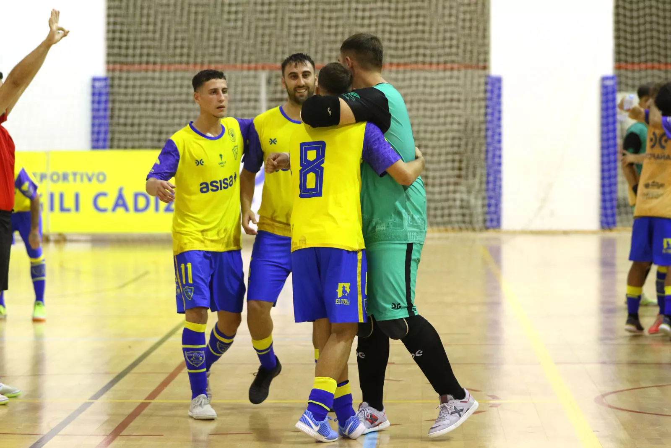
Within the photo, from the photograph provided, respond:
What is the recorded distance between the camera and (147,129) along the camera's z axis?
115 feet

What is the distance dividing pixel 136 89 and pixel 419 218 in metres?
27.8

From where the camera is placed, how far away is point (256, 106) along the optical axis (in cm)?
3541

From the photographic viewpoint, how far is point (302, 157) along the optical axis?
7.42 metres

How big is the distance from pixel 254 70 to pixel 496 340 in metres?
22.9

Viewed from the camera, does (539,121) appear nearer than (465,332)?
No

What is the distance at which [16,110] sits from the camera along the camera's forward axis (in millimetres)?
32750

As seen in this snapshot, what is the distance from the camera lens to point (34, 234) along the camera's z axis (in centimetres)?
1366

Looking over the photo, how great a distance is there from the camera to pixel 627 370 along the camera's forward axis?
10023mm

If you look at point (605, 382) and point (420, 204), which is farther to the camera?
point (605, 382)

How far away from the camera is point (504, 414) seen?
27.0ft

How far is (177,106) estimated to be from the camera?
115 feet

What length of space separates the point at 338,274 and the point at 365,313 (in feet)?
0.80

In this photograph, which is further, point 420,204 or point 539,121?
point 539,121

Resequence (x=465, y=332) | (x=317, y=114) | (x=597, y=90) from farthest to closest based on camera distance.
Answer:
1. (x=597, y=90)
2. (x=465, y=332)
3. (x=317, y=114)

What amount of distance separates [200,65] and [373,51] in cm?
2776

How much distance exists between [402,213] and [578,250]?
60.5 ft

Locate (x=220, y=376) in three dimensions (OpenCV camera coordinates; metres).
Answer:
(-0.73, 0.97, 10.09)

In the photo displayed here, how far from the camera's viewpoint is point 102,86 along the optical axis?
3347 centimetres

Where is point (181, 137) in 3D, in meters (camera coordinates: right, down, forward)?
(-0.83, -0.47, 8.63)

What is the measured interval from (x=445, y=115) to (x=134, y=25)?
7098 millimetres

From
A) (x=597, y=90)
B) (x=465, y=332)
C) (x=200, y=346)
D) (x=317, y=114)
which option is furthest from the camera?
(x=597, y=90)

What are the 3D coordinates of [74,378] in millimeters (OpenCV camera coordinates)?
(-1626, 966, 9961)
